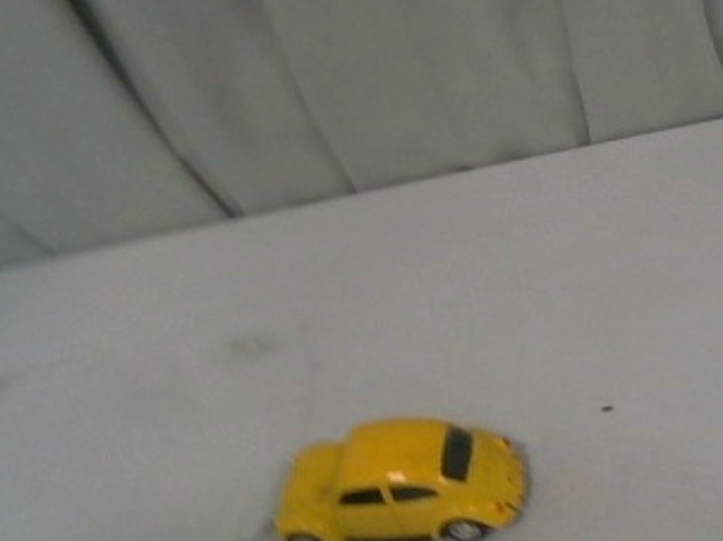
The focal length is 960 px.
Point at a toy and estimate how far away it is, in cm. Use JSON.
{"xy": [401, 482], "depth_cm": 35.9}
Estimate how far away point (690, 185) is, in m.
0.513
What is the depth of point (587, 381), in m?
0.432
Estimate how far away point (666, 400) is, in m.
0.411
